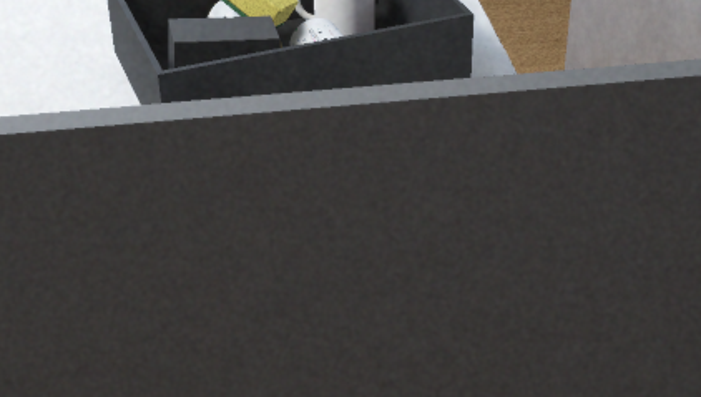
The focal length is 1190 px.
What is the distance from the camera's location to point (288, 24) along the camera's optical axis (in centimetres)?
171.1

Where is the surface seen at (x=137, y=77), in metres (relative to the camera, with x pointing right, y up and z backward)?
(-0.269, 0.153, -1.510)

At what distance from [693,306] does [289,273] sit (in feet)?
0.961

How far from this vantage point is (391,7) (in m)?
1.717

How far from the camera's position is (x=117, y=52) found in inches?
64.21

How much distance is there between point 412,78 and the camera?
149.2 cm

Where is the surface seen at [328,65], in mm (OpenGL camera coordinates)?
(-27, 161, -1435)

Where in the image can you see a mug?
(341, 2)

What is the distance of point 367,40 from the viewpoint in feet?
4.712

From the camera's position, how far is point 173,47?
1.436m

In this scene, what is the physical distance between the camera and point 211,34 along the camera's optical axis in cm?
145.0

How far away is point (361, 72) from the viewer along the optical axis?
1.458m
